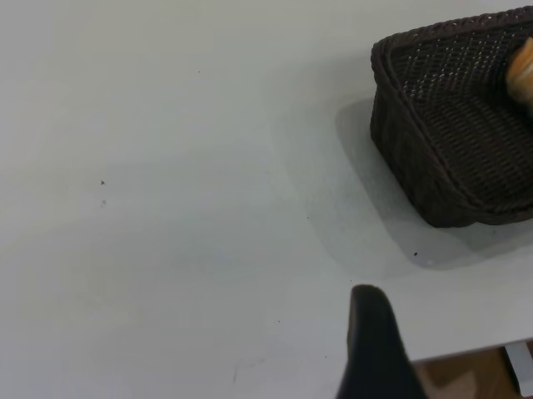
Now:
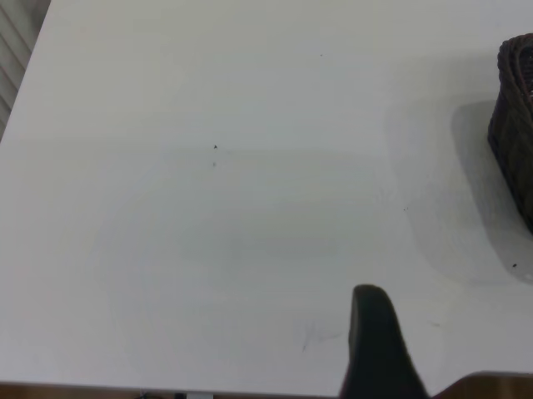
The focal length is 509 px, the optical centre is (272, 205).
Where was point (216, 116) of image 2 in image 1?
[96, 149]
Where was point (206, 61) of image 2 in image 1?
[72, 90]
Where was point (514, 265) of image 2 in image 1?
[415, 254]
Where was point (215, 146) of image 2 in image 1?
[100, 181]
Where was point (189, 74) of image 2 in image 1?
[55, 106]
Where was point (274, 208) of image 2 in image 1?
[177, 238]
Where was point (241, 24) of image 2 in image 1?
[105, 46]
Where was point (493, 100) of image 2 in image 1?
[368, 99]
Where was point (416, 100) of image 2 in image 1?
[299, 107]
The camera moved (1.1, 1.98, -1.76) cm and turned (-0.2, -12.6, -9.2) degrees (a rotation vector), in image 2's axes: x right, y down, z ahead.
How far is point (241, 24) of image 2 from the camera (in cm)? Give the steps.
Same point in image 1: (105, 46)
Lens distortion: small
Without the rotation = (105, 46) rotated by (0.2, 12.6, 9.2) degrees = (248, 36)
Shift in y = 36 - 24 = 12 px
Pixels from centre = 36 - 205 = -169 px
Depth = (focal length · move down - pixels from centre · move ahead) / shift = (509 · 1.98 - (-169) · (-1.76)) / 12 = (1007.82 - 297.44) / 12 = 710.38 / 12 = 59.2 cm
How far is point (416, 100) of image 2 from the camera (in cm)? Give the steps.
Same point in image 1: (299, 107)
Lens distortion: small
Without the rotation = (299, 107) rotated by (0.2, 12.6, 9.2) degrees = (430, 116)
Shift in y = 116 - 100 = 16 px
Pixels from centre = 116 - 205 = -89 px
Depth = (focal length · move down - pixels from centre · move ahead) / shift = (509 · 1.98 - (-89) · (-1.76)) / 16 = (1007.82 - 156.64) / 16 = 851.18 / 16 = 53.2 cm
